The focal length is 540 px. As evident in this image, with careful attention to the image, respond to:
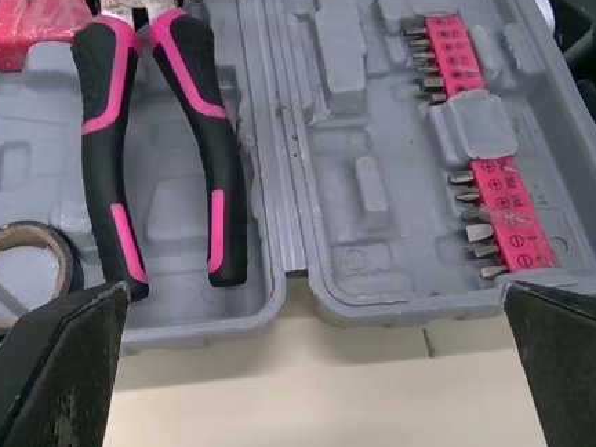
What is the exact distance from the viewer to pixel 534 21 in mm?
241

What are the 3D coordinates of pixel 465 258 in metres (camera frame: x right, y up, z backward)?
(0.061, -0.013, -0.200)

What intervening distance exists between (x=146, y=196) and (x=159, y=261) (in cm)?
2.9

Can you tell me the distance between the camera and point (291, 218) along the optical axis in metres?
0.19

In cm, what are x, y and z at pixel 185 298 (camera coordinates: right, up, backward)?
(-3.9, -2.6, -18.6)

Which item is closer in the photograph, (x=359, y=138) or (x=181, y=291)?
(x=181, y=291)

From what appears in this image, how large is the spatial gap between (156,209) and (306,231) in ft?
0.19

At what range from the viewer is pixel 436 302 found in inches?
6.78

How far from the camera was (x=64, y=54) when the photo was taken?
0.731 feet

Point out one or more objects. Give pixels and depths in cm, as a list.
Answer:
- tool case [366,261]: 19.8 cm
- tape roll [22,236]: 18.6 cm

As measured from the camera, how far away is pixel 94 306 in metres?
0.08

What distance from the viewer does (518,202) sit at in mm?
198

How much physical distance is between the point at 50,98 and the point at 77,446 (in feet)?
0.61

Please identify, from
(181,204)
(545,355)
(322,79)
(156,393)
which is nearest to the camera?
(545,355)

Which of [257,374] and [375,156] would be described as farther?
[375,156]

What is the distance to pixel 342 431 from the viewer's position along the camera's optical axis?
173mm

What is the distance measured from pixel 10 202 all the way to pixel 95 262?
4.3 cm

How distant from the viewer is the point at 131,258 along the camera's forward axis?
0.17 meters
